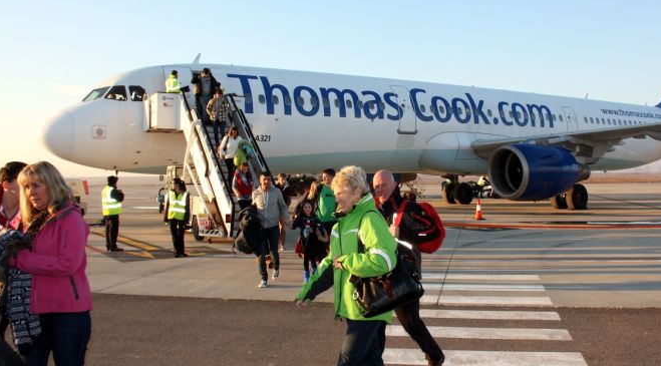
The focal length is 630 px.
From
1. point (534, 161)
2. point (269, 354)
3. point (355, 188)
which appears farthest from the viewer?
point (534, 161)

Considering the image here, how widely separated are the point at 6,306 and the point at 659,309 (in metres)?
6.24

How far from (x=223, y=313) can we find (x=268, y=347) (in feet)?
4.64

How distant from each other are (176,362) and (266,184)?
378 cm

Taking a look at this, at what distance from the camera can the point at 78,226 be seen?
12.3 ft

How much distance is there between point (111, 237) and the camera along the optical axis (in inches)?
454

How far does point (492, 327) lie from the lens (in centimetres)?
615

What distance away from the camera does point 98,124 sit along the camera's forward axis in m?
14.2

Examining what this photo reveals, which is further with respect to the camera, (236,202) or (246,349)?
(236,202)

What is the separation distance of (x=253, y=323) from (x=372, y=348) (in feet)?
8.49

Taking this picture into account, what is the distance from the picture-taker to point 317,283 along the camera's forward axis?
4117 millimetres

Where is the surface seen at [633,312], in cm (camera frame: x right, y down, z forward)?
(320, 137, 663)

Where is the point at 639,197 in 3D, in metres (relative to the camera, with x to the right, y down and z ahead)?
(15.73, 0.71, 31.93)

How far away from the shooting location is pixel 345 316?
3.89 m

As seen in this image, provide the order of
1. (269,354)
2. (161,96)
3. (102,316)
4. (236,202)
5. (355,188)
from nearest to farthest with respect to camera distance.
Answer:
(355,188) → (269,354) → (102,316) → (236,202) → (161,96)

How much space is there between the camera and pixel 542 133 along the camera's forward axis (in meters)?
22.0

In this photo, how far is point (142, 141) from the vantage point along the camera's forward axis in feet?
47.8

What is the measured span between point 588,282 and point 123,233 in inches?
422

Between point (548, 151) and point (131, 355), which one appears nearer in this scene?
point (131, 355)

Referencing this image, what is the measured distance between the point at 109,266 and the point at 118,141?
16.9 ft

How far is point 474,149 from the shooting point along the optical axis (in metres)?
19.6

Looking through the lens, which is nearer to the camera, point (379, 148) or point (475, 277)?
point (475, 277)

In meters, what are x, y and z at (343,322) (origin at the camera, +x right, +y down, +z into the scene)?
(0.13, 1.41, 6.38)
